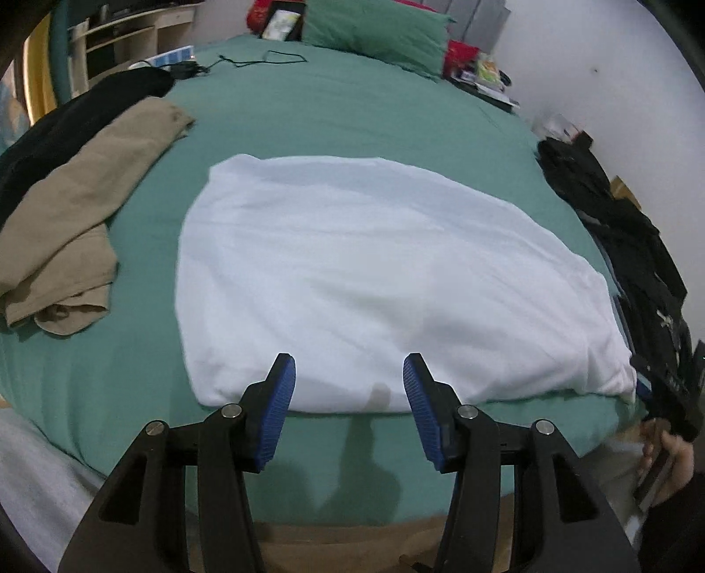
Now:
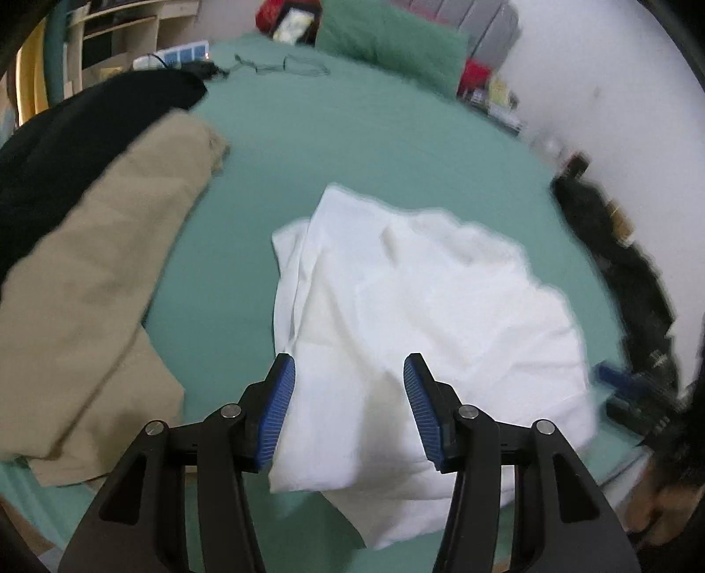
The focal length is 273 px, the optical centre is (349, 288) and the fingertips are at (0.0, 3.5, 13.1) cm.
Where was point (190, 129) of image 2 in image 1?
[158, 106]
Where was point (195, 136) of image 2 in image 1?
[162, 111]
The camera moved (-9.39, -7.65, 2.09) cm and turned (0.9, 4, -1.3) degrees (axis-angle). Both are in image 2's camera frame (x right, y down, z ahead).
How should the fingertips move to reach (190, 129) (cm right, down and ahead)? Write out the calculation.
Match in image 1: (158, 106)
Lens distortion: too large to triangulate
Depth: about 16.1 cm
Right of the camera: about -12.6 cm
Down from the camera: about -12.5 cm
From the fingertips = (right, down, depth) - fingertips = (-12.6, -12.5, 16.1) - (0.0, 3.5, 13.1) = (-12.6, -16.0, 3.0) cm
Would the fingertips close on that exact spot? no
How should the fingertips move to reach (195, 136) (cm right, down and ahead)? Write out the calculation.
Match in image 1: (162, 111)
Lens distortion: too large to triangulate
Depth: about 16.5 cm
Right of the camera: about -12.1 cm
Down from the camera: about -11.9 cm
From the fingertips = (right, down, depth) - fingertips = (-12.1, -11.9, 16.5) - (0.0, 3.5, 13.1) = (-12.1, -15.4, 3.4) cm
Would the fingertips close on that exact spot? no
